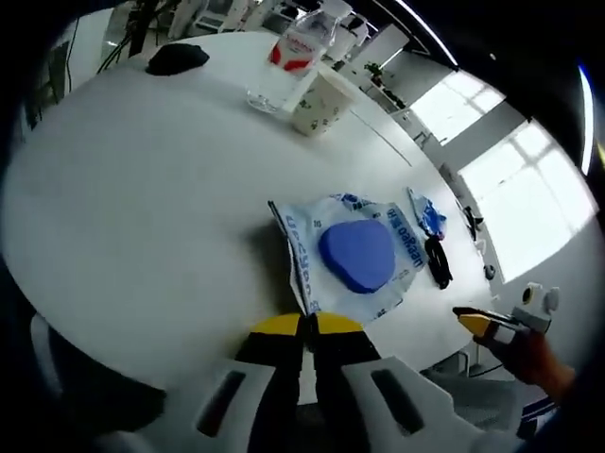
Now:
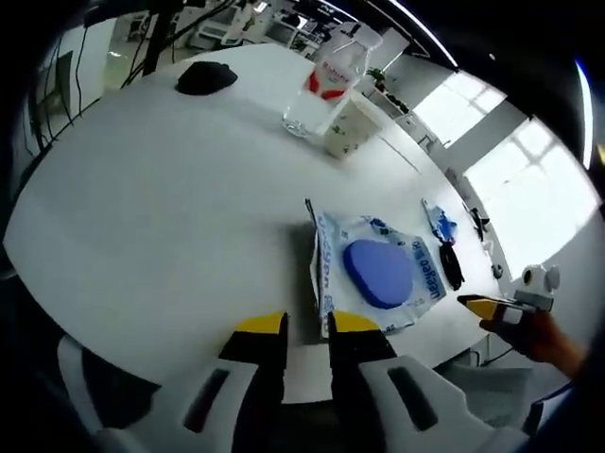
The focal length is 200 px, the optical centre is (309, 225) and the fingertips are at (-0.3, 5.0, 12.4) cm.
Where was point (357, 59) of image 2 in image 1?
[324, 31]
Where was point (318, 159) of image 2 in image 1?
[284, 136]
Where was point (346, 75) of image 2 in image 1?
[309, 44]
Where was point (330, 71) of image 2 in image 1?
[292, 41]
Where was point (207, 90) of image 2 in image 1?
[176, 70]
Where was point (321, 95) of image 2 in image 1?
[284, 67]
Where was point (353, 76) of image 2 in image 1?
[318, 46]
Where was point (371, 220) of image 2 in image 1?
[342, 197]
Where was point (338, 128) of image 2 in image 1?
[305, 102]
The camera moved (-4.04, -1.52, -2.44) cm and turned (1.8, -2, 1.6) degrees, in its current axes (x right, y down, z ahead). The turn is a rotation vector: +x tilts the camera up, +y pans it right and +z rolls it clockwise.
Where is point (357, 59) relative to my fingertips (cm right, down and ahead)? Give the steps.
In image 1: (324, 31)
Lens distortion: too large to triangulate
Estimated depth ≈ 16.5 cm
Right of the camera ≈ 5.6 cm
Down from the camera ≈ -18.9 cm
Offset = (right, down, depth) - fingertips = (5.6, -18.9, 16.5) - (-0.3, 5.0, 12.4) = (5.9, -23.9, 4.1) cm
If I closed now, would that point be between the fingertips? no
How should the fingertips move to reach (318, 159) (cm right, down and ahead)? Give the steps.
In image 1: (284, 136)
Lens distortion: too large to triangulate
Estimated depth ≈ 24.9 cm
Right of the camera ≈ 1.1 cm
Down from the camera ≈ -8.6 cm
Offset = (right, down, depth) - fingertips = (1.1, -8.6, 24.9) - (-0.3, 5.0, 12.4) = (1.4, -13.6, 12.5) cm
If I closed now, would that point be between the fingertips? no
